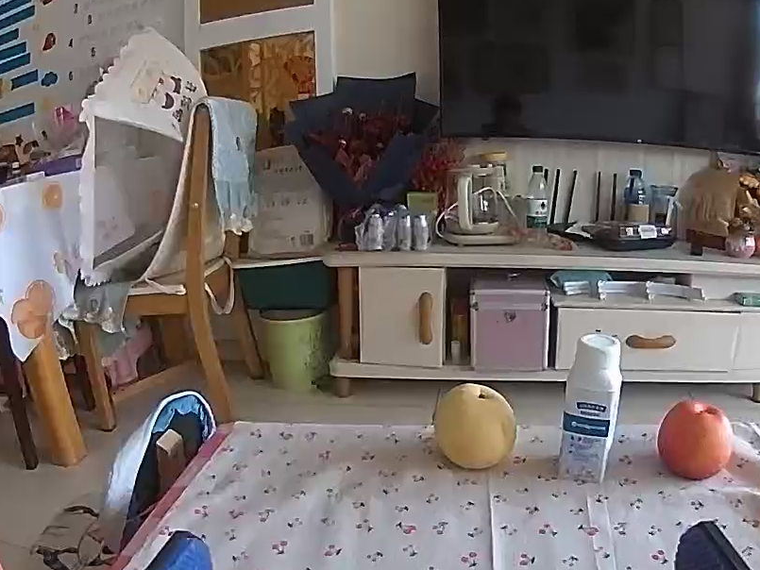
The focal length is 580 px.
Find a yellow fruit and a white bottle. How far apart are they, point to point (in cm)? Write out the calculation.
Yellow fruit: at (475, 416), depth ≈ 54.3 cm
White bottle: at (590, 416), depth ≈ 51.4 cm
Offset in the image plane ≈ 10.3 cm
Depth offset = 54.3 − 51.4 = 2.9 cm
Straight-line distance = √(offset in the image plane² + depth offset²) = √(10.3² + 2.9²) = 10.7 cm
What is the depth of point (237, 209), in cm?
148.3
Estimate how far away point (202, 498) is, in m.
0.515
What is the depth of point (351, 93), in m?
1.624
